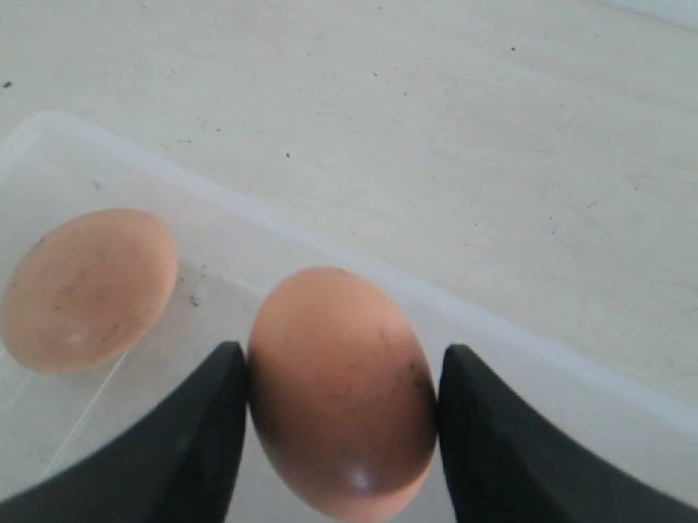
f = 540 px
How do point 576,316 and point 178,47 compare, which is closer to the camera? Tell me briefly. Of point 576,316 and point 178,47, nearest the camera position is point 576,316.
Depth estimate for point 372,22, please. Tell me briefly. From the lens, point 372,22 is about 270 mm away.
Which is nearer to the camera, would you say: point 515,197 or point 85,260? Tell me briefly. Between point 515,197 and point 85,260, the one more in the foreground is point 85,260.
